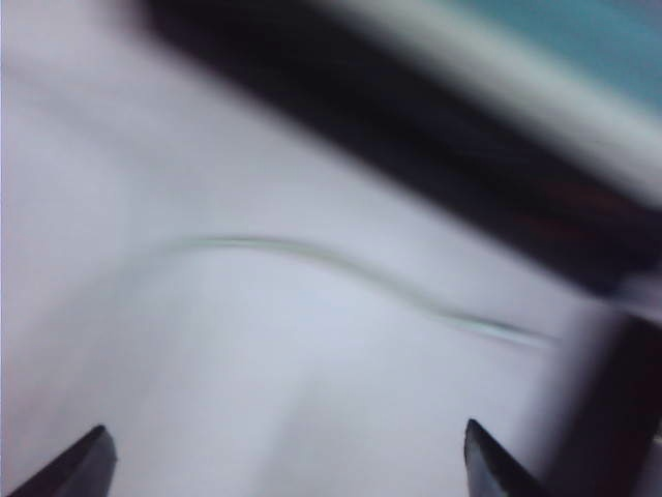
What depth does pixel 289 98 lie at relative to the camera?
8.41 inches

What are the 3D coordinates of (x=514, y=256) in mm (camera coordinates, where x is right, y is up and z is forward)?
(92, -5, 245)

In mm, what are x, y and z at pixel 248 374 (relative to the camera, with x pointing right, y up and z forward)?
(-42, -60, 222)

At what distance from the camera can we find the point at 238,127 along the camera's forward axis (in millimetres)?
234

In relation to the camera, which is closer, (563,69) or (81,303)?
(563,69)

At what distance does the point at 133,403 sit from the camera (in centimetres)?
21.4

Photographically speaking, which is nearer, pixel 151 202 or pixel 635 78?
pixel 635 78

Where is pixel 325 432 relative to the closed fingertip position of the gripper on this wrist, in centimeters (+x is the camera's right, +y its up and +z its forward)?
(0.3, -5.1, 12.9)

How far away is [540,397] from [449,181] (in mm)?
121

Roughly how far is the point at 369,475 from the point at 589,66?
197 millimetres

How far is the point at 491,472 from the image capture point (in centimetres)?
8.2

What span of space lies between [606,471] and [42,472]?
0.846 feet

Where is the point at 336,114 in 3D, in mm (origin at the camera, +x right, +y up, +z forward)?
(0, 60, 212)

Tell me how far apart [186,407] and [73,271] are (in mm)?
81

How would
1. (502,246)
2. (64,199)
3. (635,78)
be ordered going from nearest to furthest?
(635,78) → (64,199) → (502,246)

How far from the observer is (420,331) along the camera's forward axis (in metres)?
0.235

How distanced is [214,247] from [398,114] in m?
0.106

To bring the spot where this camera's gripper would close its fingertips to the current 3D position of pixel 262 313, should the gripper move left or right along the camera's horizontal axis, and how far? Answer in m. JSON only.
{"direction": "left", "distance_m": 0.027}

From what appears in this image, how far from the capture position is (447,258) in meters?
0.240

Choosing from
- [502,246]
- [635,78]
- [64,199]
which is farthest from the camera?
[502,246]

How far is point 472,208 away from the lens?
22.3cm

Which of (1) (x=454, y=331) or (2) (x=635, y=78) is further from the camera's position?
(1) (x=454, y=331)

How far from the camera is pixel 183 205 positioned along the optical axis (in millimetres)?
227

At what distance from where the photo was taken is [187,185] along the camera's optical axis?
0.228 m

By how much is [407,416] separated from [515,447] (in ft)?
0.190

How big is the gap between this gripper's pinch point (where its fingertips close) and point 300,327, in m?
0.132

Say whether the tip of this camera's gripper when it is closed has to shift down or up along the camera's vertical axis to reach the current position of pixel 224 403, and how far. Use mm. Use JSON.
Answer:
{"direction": "down", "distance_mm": 36}
